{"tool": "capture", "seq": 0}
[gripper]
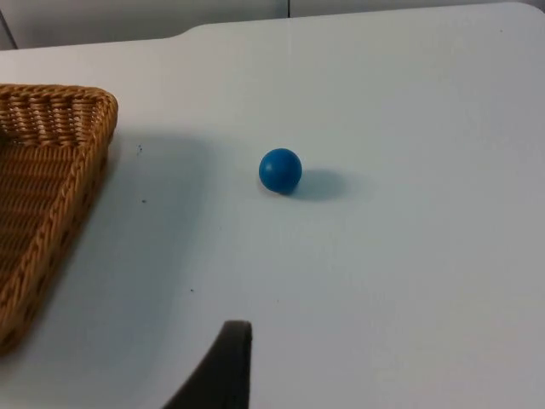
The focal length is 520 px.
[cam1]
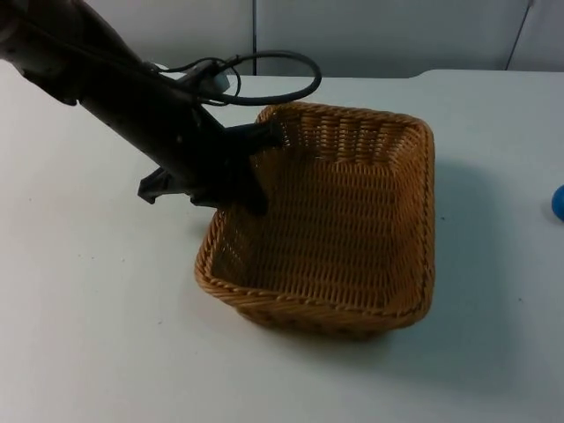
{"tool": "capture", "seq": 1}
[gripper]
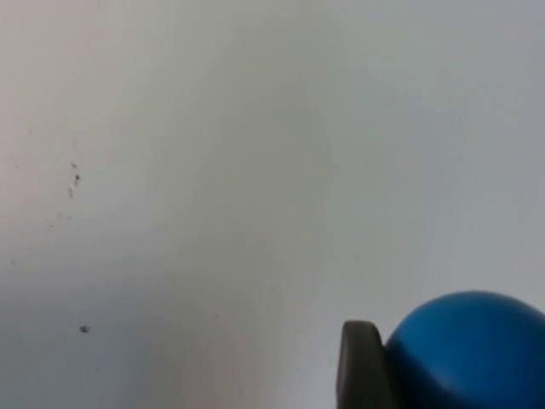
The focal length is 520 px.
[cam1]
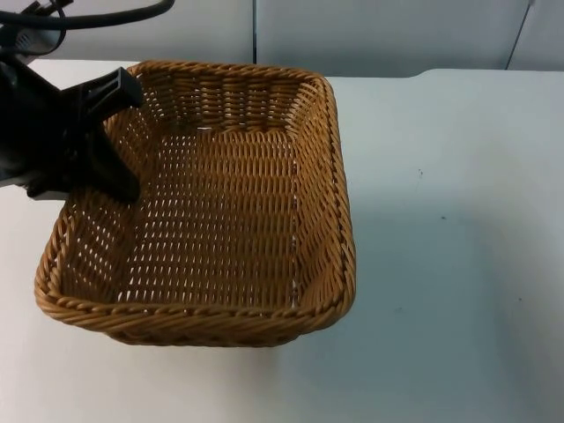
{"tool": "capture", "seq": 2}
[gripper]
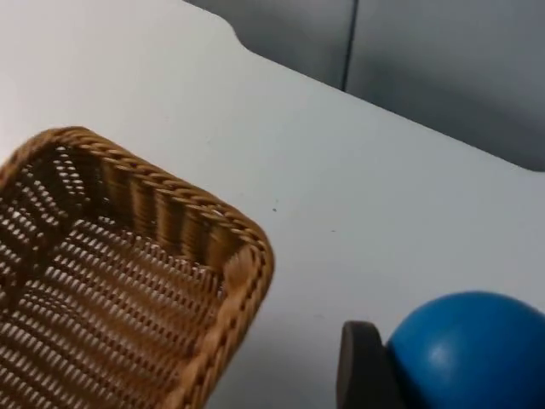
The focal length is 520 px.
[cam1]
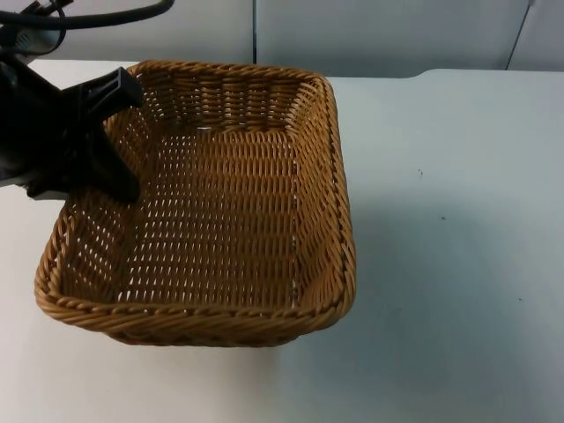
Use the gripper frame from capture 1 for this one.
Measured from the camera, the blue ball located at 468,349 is 0.097 m away.
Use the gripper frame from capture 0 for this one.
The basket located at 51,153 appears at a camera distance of 0.560 m.
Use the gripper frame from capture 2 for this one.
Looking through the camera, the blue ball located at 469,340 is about 0.098 m away.
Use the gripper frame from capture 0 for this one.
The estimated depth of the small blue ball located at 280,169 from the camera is 0.502 m.
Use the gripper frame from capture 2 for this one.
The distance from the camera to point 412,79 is 0.611 m.
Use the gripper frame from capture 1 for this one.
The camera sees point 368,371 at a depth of 0.093 m.
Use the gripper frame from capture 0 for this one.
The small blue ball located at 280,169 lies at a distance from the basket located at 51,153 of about 0.252 m.
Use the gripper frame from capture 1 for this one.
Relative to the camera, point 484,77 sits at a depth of 0.284 m.
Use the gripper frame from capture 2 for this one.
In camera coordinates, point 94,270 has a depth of 0.441 m.
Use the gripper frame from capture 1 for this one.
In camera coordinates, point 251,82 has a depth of 0.284 m.
